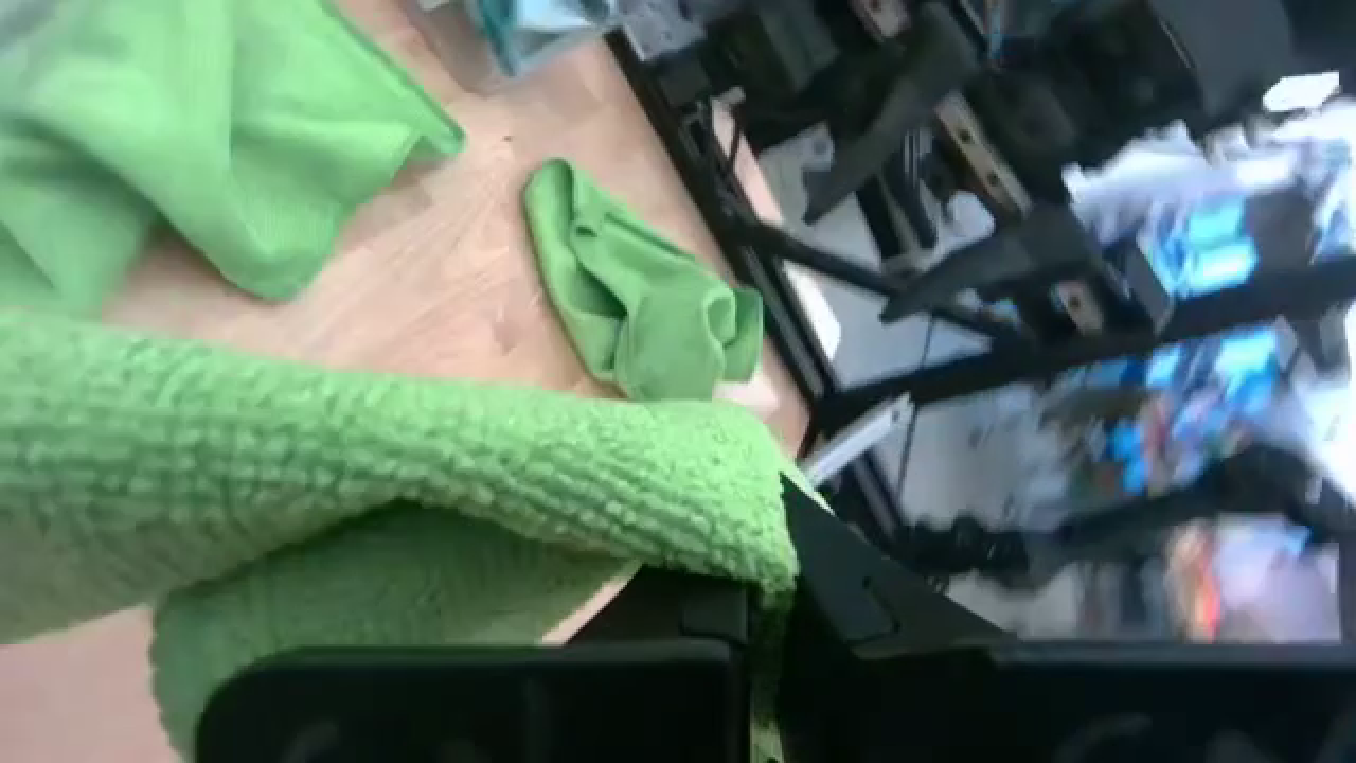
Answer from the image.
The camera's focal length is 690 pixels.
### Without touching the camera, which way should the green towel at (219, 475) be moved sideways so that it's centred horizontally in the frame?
right

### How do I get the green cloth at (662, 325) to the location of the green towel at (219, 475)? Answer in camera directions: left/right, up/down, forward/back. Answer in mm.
32 mm left, then 52 mm down, then 403 mm back

